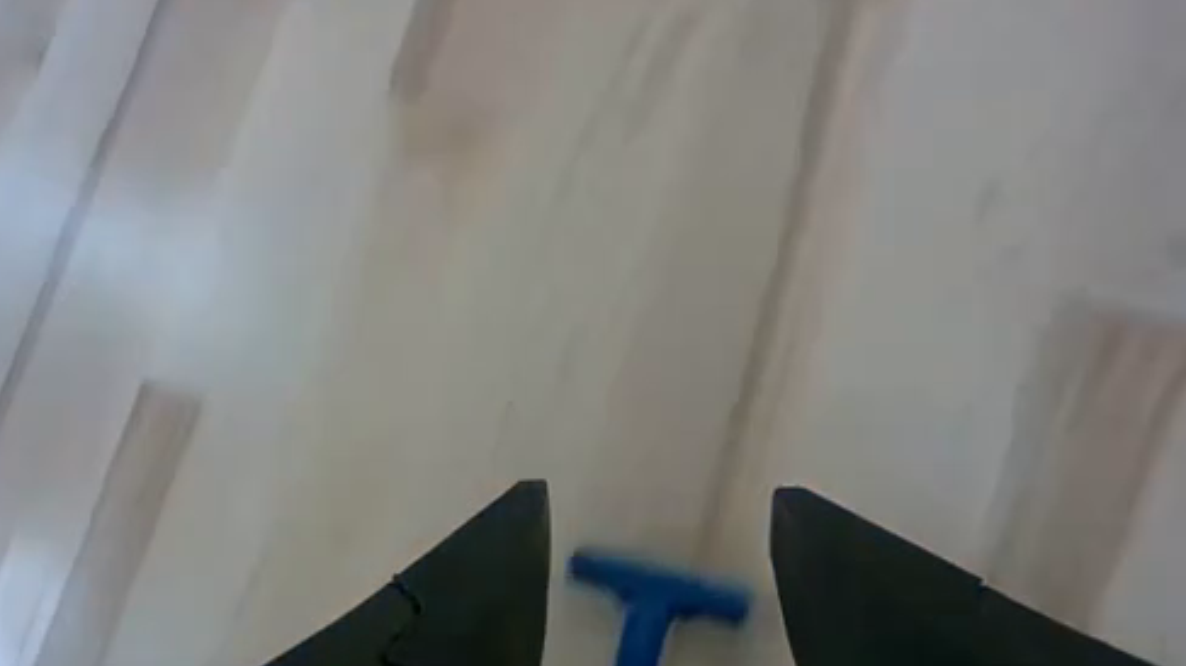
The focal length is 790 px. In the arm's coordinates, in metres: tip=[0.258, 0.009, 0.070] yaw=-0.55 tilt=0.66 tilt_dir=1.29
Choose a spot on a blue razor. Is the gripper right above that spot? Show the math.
Blue razor: at (637, 642)
Spot straight below the gripper: (700, 552)
Offset right in the picture: about -0.014 m
Offset up in the picture: about -0.020 m
Picture right, in the arm's axes = (cos(yaw), sin(yaw)) = (cos(-0.55), sin(-0.55)) = (0.853, -0.523)
Picture up, in the arm's axes = (-sin(yaw), cos(yaw)) = (0.523, 0.853)
Move = offset right * picture right + offset up * picture up = -0.014 * (0.853, -0.523) + (-0.020) * (0.523, 0.853) = (-0.022, -0.010) m
New position = tip + move = (0.258, 0.009) + (-0.022, -0.010) = (0.236, -0.001) m
Distance to move = sqrt((-0.022)^2 + (-0.010)^2) = 0.024 m
Lined up (within 0.02 m)? 0.024 >= 0.02, so no
